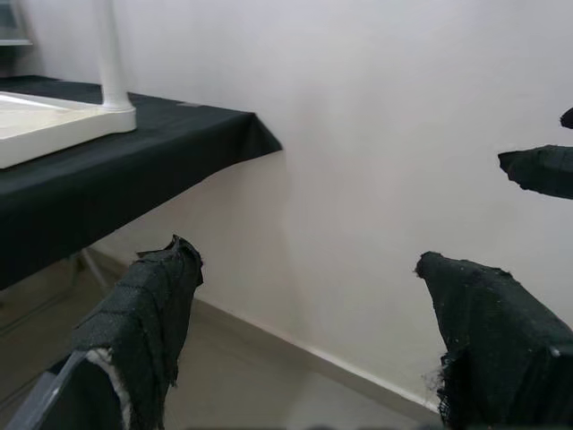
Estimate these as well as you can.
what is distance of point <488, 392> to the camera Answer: 2.8 inches
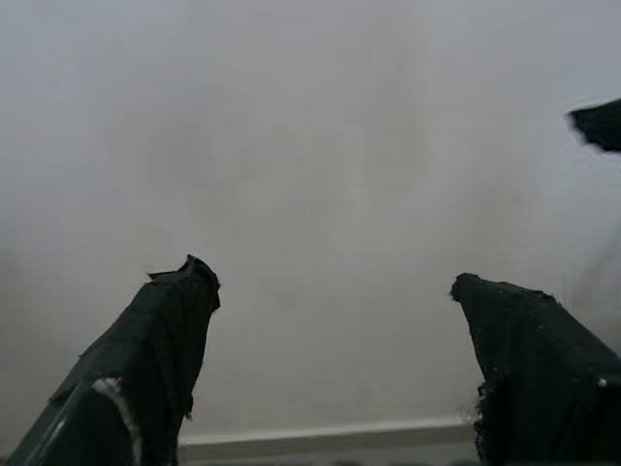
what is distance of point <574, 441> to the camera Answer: 2.4 inches
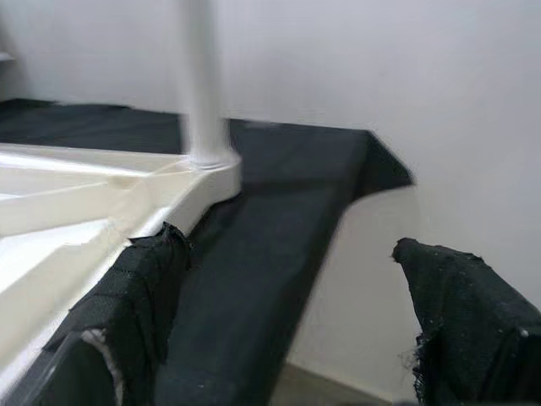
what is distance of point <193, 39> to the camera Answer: 9.7 inches
